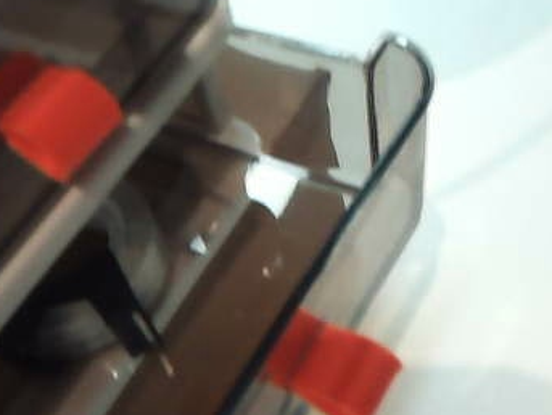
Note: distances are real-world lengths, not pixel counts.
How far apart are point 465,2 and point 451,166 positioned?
0.344 feet

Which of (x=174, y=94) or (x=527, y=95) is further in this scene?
(x=527, y=95)

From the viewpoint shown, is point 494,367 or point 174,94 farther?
point 494,367

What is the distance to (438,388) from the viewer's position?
251 millimetres

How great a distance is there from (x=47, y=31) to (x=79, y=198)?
0.03 m

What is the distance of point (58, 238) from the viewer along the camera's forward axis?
5.36 inches

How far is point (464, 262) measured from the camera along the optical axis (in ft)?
0.92

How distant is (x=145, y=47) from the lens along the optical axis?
15.3 cm

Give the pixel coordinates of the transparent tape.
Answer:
(81, 298)

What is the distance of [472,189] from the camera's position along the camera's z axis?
0.30 meters

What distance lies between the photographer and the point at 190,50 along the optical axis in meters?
0.16

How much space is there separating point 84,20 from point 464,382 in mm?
176

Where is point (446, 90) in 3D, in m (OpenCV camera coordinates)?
(0.076, -0.052, 0.338)

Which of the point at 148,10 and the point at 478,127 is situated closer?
the point at 148,10

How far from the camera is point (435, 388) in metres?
0.25

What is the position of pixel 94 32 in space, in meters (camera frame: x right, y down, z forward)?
(-0.036, -0.034, 0.145)

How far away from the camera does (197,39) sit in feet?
0.53

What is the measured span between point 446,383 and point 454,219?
71 millimetres
